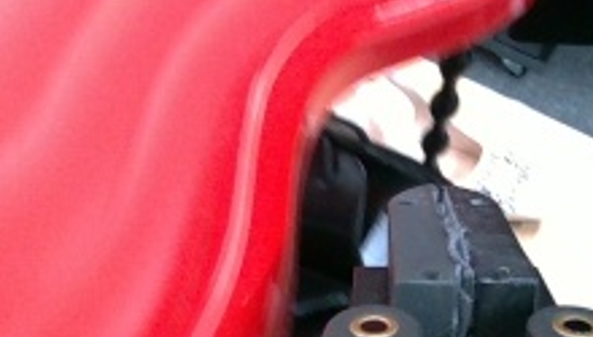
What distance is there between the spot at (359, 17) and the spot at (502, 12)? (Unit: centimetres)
4.5 cm
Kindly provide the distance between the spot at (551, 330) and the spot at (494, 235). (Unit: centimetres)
2.3 cm
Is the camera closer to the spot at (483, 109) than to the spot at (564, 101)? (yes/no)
Yes
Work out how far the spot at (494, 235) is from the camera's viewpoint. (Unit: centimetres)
8.8 cm
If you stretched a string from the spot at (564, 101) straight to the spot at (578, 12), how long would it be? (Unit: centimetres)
21.4 cm
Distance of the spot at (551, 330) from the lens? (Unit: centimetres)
6.7 cm
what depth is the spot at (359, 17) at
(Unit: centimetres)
15.8 cm
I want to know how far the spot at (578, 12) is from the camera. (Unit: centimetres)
126.2 cm
